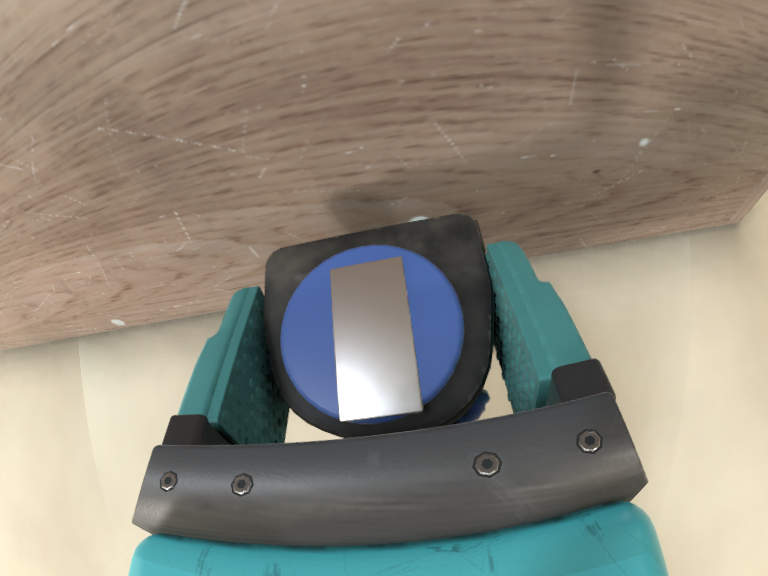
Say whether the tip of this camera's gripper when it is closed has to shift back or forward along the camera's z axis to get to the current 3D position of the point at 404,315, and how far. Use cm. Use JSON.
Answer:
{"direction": "back", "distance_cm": 2.5}

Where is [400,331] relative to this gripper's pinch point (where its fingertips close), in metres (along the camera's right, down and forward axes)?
(0.006, 0.005, -0.027)

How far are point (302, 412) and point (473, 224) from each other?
0.076m

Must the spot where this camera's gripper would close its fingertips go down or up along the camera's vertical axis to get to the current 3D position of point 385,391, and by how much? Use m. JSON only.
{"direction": "down", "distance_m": 0.020}

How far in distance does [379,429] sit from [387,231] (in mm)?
60

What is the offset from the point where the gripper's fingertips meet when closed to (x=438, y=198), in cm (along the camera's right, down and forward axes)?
(2.5, -4.6, 3.6)

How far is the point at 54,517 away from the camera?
20.1 cm

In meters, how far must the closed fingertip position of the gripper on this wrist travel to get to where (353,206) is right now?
0.056

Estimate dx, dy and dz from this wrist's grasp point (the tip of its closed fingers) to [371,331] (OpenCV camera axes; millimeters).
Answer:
(-2, 5, -26)

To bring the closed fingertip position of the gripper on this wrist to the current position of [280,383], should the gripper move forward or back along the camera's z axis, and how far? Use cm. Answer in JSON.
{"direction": "back", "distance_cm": 2.3}

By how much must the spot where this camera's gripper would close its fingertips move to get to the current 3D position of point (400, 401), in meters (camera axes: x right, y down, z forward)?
(0.005, 0.022, -0.035)

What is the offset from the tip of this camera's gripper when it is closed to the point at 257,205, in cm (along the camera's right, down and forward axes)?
(-5.3, -4.2, 2.7)

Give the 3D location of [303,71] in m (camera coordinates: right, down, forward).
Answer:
(-0.024, -0.065, 0.104)

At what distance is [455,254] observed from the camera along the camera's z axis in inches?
4.53

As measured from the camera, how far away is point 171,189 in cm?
14.0

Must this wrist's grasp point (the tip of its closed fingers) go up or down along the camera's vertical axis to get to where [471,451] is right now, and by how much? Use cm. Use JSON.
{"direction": "down", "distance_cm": 2.0}

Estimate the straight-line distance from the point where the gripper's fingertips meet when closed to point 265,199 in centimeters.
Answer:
6.9

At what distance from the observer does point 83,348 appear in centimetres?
26.3

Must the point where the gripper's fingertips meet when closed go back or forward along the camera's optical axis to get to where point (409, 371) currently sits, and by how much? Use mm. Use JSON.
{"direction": "back", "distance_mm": 32}

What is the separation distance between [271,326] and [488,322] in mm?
64
